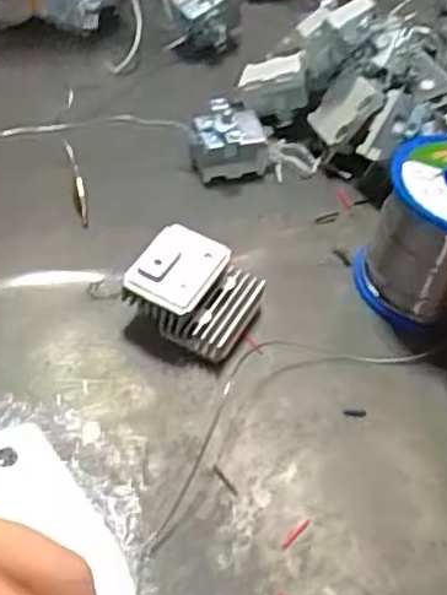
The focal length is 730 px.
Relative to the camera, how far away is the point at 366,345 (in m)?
0.337

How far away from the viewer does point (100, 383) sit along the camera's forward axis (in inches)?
11.97

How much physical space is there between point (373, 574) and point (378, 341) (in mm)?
111

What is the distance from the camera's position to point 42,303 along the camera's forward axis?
0.322 metres

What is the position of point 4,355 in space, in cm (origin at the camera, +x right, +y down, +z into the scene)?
(-9.4, 2.5, 30.6)

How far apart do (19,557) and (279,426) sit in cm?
15.2

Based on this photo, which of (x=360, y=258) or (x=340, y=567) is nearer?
(x=340, y=567)

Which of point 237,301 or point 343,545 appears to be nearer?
point 343,545

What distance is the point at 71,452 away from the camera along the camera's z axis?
26.3 centimetres

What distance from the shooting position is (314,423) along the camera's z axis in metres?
0.308

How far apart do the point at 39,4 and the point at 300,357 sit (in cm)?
28.1

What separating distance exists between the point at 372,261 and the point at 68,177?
15.9cm

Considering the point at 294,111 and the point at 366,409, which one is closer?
the point at 366,409

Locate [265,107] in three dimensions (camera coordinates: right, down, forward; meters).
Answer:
(0.024, -0.108, 0.429)

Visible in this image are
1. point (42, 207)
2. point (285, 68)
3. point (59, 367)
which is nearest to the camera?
point (59, 367)

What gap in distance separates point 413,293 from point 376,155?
8.5cm

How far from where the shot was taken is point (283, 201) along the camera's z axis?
15.60 inches

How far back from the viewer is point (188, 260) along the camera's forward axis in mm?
321

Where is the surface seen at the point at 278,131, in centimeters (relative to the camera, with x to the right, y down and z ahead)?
(3.0, -9.3, 42.3)

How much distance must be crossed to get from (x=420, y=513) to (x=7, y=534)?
0.563 ft

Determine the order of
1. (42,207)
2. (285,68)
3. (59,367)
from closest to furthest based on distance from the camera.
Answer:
(59,367), (42,207), (285,68)

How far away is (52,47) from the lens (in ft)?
1.500

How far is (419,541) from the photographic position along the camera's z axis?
10.98 inches
